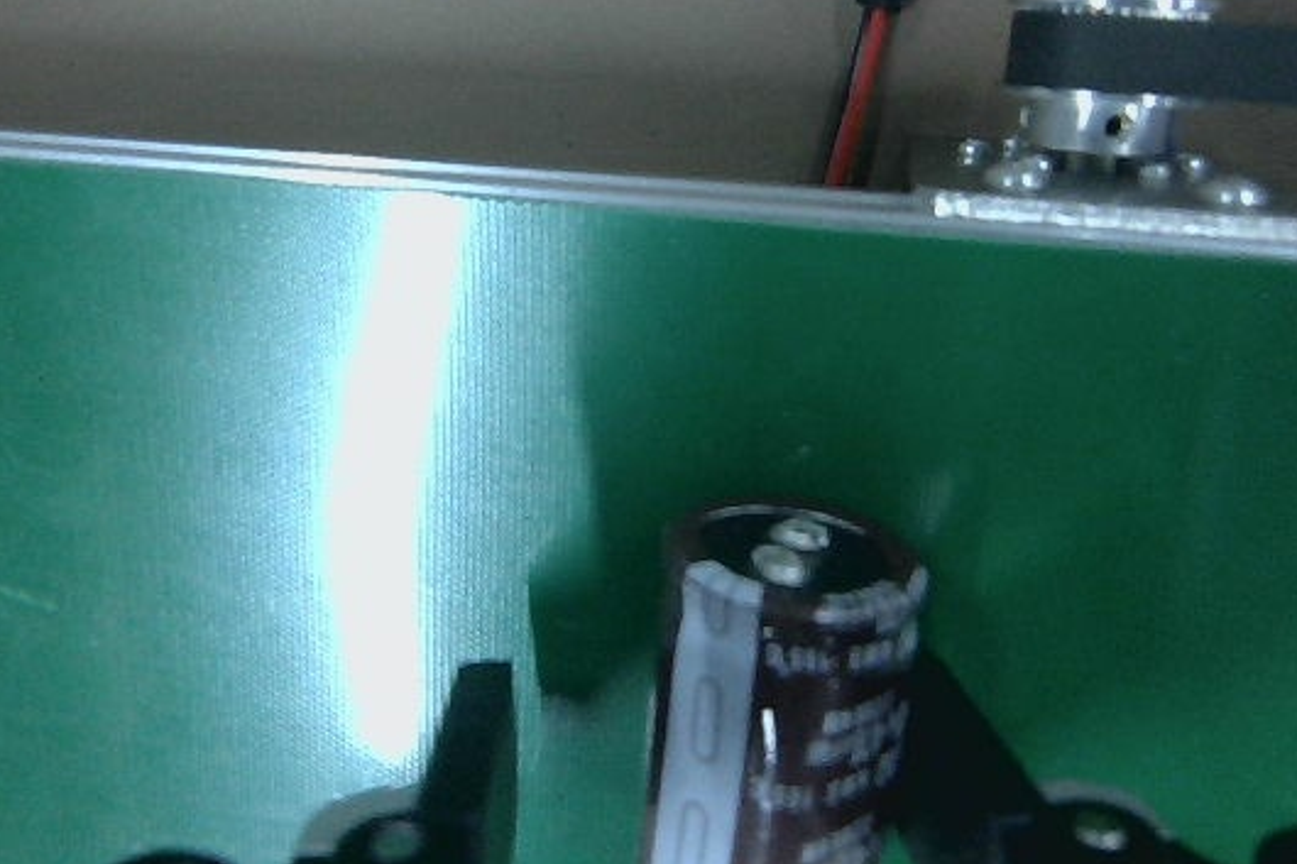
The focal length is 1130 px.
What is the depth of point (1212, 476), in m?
0.135
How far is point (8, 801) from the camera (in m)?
0.185
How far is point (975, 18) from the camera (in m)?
0.192
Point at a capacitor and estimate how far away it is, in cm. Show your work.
Location: (789, 649)
Opposite edges: (658, 691), (907, 712)
Span in the image = sqrt((907 - 658)^2 + (712 - 691)^2) = 250 px
Real span ≈ 2.9 cm
Depth = focal length * real span / span in the image = 1130 * 2.9 / 250 = 13.1 cm
